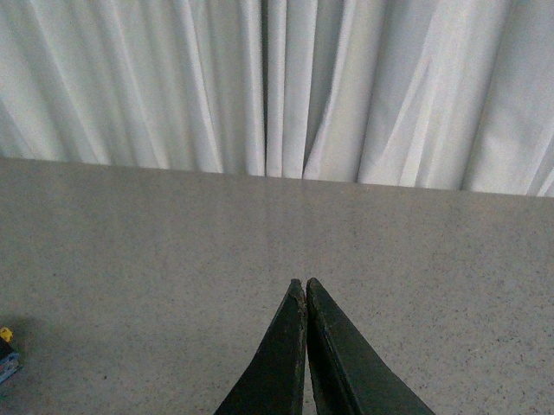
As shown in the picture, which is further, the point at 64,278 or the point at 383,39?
the point at 383,39

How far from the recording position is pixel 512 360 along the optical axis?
33.1cm

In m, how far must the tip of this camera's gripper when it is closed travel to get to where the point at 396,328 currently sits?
0.311

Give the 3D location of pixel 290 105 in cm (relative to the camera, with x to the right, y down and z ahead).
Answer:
(2.2, -17.8, 57.9)

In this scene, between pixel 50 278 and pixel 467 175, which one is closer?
pixel 50 278

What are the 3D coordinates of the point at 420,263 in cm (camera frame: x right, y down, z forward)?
(18.9, 6.9, 45.5)

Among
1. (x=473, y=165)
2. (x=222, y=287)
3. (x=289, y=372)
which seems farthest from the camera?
(x=473, y=165)

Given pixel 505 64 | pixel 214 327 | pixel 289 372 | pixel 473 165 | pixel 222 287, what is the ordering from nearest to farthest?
pixel 289 372 < pixel 214 327 < pixel 222 287 < pixel 505 64 < pixel 473 165

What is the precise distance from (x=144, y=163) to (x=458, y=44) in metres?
0.613

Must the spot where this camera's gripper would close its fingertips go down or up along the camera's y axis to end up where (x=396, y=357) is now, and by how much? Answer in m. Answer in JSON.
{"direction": "down", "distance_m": 0.122}

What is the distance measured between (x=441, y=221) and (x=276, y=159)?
0.306m

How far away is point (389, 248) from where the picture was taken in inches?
18.96

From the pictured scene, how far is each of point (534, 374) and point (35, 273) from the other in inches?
22.94

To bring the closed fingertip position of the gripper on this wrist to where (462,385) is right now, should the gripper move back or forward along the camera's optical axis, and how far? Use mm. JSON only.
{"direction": "forward", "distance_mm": 212}

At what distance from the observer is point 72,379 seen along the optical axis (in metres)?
0.327

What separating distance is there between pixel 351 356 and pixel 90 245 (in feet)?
1.723

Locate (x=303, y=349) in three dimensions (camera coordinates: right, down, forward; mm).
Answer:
(6, 30, 73)

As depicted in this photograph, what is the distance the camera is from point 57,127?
0.738 metres

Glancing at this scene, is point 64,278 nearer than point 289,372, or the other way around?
point 289,372

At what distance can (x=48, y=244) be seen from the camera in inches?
19.94

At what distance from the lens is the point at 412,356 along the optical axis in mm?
339

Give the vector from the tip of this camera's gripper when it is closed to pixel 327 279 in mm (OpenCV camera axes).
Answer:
(55, 63, 333)

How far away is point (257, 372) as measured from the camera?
6.4 cm

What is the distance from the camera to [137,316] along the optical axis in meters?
0.391

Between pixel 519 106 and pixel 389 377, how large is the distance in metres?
0.583

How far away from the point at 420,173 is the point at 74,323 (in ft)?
1.883

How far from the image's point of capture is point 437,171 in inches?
24.41
